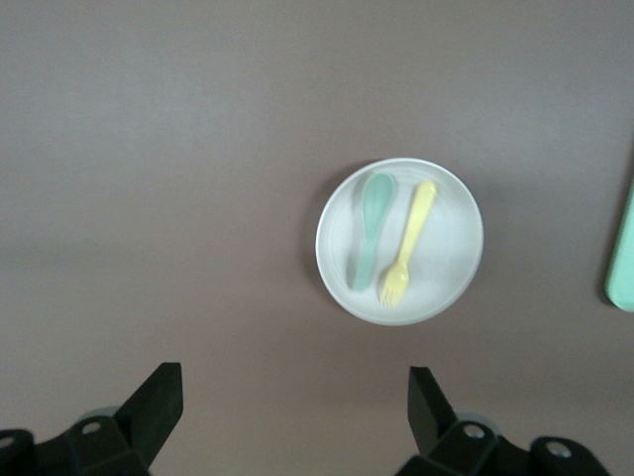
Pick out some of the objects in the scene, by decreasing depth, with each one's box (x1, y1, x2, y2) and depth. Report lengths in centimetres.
- white plate: [316, 158, 483, 325], 48.3 cm
- yellow fork: [379, 180, 437, 307], 47.8 cm
- mint green spoon: [352, 173, 395, 292], 44.8 cm

